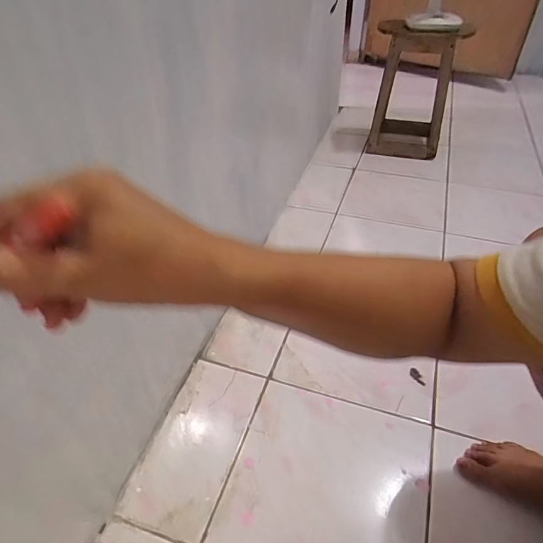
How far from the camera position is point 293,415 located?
735 mm

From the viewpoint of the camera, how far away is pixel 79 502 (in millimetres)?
531

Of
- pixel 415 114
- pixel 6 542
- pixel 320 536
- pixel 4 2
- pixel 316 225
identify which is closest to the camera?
pixel 4 2

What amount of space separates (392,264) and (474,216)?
1091 mm

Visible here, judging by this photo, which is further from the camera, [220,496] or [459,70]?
[459,70]

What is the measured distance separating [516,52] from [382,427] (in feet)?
7.165

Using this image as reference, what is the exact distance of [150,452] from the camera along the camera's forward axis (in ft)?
2.273

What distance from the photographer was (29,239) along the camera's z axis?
0.660 feet

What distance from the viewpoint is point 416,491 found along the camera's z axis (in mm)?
653

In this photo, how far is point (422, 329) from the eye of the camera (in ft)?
1.133

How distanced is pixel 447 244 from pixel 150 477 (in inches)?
35.40

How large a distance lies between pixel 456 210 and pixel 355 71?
1183 mm

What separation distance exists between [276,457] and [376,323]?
45.0 cm

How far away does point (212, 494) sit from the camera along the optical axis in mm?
638

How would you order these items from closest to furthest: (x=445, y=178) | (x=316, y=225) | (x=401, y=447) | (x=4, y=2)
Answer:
(x=4, y=2) → (x=401, y=447) → (x=316, y=225) → (x=445, y=178)

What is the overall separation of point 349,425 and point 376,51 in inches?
95.34

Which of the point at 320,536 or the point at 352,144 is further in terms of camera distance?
the point at 352,144

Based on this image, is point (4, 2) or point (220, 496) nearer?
point (4, 2)

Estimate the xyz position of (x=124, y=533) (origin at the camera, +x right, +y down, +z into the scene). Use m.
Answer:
(-0.210, 0.373, 0.597)

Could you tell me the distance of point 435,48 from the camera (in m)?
1.315

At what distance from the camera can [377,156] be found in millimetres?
1475

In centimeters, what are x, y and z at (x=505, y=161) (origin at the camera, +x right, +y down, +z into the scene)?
(89.4, -42.1, 159.8)

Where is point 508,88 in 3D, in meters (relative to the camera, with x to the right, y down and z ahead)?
(1.180, -0.908, 2.083)
